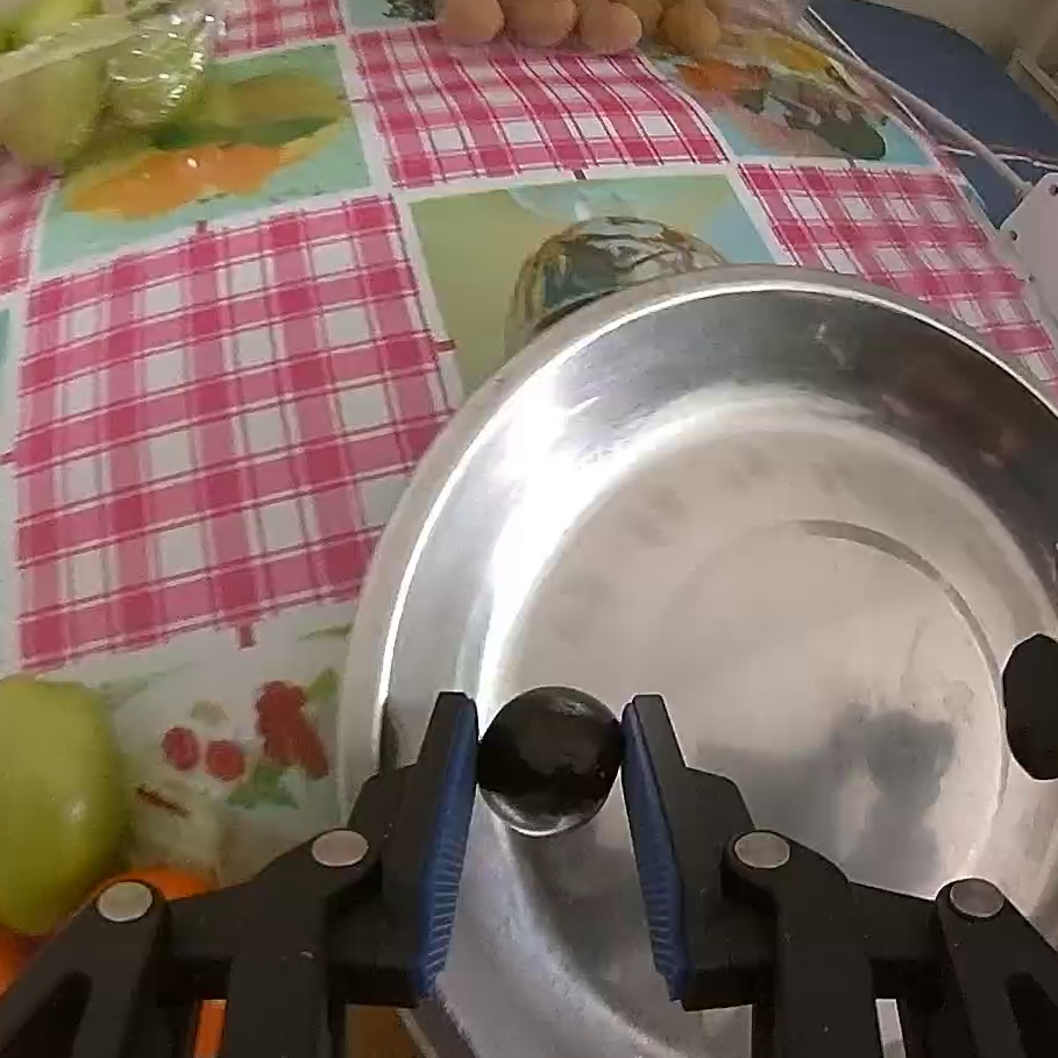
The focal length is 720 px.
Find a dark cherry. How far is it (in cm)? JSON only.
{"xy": [549, 768], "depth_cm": 11.6}
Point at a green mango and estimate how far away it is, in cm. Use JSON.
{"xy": [41, 807], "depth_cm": 10.1}
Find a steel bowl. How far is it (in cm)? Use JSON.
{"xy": [762, 359], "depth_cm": 18.1}
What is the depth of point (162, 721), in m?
0.141
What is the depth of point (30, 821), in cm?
9.9
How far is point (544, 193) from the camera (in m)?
0.213
